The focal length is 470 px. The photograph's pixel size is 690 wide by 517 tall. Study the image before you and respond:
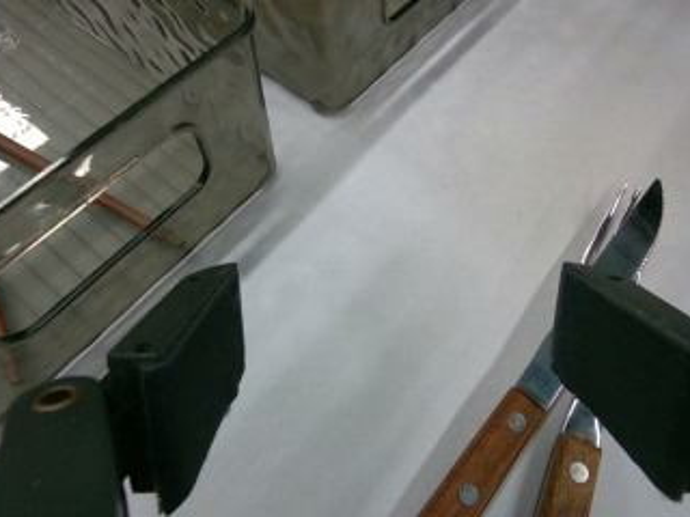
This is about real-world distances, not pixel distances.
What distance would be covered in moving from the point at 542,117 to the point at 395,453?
0.172 m

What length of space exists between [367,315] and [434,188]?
0.221 ft

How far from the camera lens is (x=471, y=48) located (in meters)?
0.248

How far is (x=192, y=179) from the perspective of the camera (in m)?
0.206

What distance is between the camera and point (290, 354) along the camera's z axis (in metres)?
0.175

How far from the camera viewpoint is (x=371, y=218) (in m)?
0.201

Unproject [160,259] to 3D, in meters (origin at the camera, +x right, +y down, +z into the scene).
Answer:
(-0.069, 0.000, 0.177)

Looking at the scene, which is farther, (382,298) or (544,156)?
(544,156)

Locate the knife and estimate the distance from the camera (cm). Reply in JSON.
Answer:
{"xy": [643, 227], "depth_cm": 17.8}

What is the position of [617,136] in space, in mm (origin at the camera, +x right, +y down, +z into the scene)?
(133, -59, 222)

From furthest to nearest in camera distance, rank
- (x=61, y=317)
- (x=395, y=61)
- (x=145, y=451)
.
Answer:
1. (x=395, y=61)
2. (x=61, y=317)
3. (x=145, y=451)

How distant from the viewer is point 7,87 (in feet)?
0.756

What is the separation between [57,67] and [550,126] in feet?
0.807

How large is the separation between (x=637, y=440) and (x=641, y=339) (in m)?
0.018

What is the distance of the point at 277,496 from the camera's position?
154mm

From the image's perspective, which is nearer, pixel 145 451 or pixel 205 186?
pixel 145 451

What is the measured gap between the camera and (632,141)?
0.221m

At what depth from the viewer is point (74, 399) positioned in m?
0.063
